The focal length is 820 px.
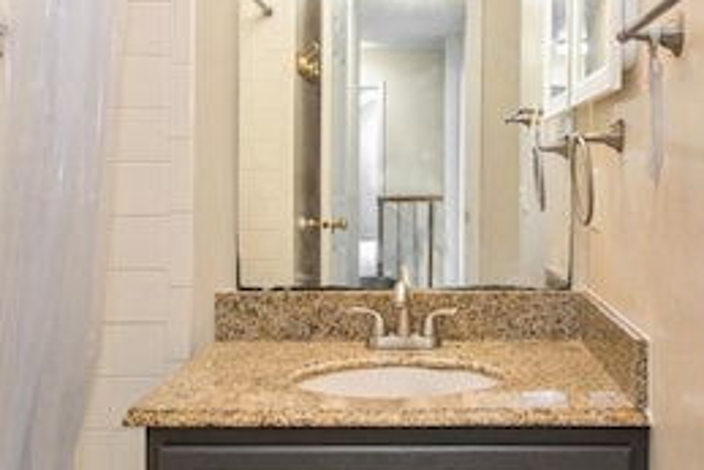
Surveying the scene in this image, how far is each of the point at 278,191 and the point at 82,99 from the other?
1.49ft

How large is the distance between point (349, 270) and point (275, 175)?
0.27 metres

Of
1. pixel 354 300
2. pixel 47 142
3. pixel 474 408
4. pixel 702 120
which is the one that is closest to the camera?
pixel 702 120

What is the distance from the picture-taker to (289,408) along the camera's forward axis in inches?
53.6

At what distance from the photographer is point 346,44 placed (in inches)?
73.0

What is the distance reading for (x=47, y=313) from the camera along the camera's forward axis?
1.60m

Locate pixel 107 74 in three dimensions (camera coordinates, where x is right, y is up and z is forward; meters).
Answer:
(-0.46, 0.31, 1.64)

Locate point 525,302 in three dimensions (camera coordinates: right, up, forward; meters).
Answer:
(0.40, -0.15, 1.81)

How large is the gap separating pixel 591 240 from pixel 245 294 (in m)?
0.76

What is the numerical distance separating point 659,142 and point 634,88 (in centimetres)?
19

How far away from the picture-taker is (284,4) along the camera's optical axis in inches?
72.4

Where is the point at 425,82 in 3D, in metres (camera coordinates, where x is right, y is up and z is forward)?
(0.17, 0.35, 1.85)

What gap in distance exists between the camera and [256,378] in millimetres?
1568

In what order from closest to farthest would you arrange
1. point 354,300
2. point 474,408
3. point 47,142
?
point 474,408
point 47,142
point 354,300

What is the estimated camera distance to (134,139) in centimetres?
187

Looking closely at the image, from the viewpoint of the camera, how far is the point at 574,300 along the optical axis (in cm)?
179

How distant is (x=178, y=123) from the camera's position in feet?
6.10

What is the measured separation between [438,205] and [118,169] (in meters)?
0.70

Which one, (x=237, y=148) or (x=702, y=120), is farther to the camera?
(x=237, y=148)

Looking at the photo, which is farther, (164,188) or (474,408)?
(164,188)

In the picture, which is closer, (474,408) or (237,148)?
(474,408)

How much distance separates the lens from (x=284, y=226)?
1871 millimetres

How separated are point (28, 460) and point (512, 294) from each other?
99 centimetres
